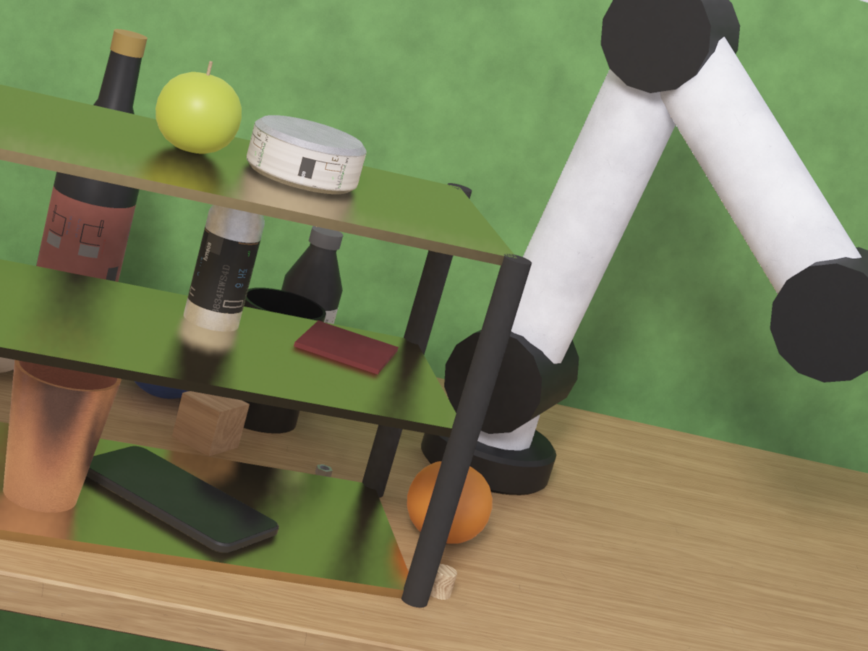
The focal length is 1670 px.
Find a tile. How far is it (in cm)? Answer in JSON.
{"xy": [346, 346], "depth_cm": 132.3}
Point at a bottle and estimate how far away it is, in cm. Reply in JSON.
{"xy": [223, 268], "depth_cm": 126.9}
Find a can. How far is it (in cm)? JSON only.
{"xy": [306, 155], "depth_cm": 119.6}
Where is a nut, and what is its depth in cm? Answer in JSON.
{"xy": [323, 470], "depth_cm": 144.1}
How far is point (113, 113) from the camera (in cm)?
126.9
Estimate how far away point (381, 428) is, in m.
1.417
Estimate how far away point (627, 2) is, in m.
1.391
